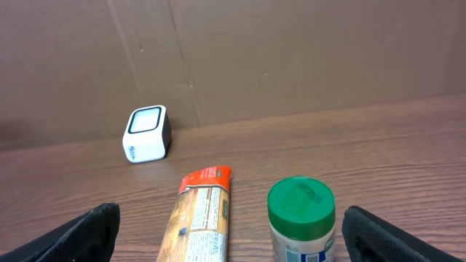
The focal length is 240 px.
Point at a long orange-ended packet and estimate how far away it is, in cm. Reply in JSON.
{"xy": [196, 232], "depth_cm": 28.1}
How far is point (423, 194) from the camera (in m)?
0.315
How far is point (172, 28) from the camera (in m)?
0.553
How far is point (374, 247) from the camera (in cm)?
7.5
